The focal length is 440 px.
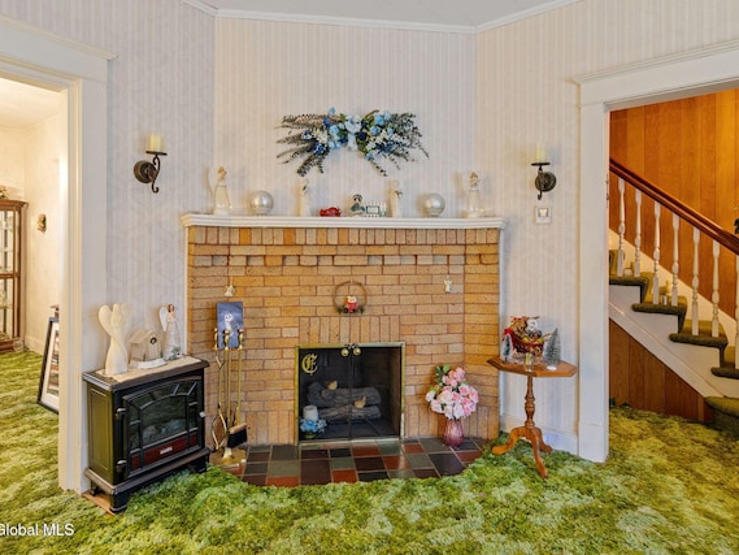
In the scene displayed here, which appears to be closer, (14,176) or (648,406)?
(648,406)

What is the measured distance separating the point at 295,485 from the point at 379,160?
7.01ft

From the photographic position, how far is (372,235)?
116 inches

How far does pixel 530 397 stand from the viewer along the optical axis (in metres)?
2.74

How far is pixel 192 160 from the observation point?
9.28 ft

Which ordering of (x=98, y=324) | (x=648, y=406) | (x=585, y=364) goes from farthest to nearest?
1. (x=648, y=406)
2. (x=585, y=364)
3. (x=98, y=324)

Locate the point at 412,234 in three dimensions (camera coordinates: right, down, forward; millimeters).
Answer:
(284, -288, 2988)

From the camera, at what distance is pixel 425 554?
1.90m

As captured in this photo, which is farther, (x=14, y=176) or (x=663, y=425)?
(x=14, y=176)

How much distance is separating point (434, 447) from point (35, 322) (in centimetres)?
509

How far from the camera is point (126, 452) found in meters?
2.20

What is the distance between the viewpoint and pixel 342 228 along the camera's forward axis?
2887 millimetres

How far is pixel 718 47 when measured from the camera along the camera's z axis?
2419 millimetres

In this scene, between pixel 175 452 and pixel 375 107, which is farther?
pixel 375 107

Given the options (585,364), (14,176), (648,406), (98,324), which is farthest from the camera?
(14,176)

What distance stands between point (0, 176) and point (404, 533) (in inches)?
240

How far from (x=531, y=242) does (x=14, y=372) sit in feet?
16.5

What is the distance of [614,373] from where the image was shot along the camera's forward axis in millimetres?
3744

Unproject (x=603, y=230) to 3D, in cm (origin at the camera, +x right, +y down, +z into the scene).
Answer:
(144, -29, 278)

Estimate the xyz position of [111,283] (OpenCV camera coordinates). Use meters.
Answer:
(-1.46, 0.04, 2.46)

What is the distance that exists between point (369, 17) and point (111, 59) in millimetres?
1662

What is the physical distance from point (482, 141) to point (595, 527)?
7.95 feet

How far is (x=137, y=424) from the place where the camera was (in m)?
2.25
